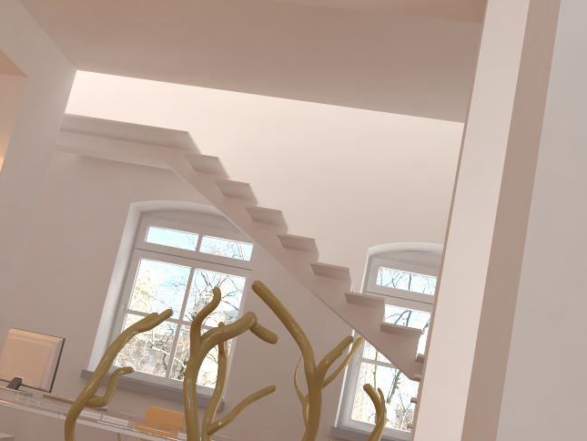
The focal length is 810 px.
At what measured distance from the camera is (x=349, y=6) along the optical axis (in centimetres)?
406

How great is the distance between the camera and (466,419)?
3.21 ft

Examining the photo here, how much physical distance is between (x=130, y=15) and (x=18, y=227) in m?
1.90

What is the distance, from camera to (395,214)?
733 cm

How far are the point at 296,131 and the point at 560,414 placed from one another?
7.05 meters

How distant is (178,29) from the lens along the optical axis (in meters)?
5.59

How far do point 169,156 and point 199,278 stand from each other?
284 centimetres

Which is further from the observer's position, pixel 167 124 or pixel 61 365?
pixel 167 124

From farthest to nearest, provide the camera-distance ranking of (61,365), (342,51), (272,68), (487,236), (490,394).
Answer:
1. (61,365)
2. (272,68)
3. (342,51)
4. (487,236)
5. (490,394)

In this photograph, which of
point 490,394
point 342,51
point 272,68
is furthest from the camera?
point 272,68

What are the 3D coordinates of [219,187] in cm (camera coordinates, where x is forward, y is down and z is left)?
(659, -27, 61)

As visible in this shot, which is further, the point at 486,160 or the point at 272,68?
the point at 272,68

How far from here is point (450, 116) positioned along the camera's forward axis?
6127 mm

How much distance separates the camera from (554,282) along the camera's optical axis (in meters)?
0.70

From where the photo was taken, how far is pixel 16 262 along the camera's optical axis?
245 inches

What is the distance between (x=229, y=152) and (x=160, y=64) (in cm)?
160

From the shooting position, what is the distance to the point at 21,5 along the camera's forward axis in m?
5.68

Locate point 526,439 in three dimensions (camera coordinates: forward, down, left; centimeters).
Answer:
(67, 18, -19)

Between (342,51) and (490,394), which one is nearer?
(490,394)

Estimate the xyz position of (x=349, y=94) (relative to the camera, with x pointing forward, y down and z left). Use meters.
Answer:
(6.10, -0.94, -0.42)

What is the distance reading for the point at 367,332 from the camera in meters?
6.41

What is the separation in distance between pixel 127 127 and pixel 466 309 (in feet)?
14.0

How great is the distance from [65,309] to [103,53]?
8.31ft
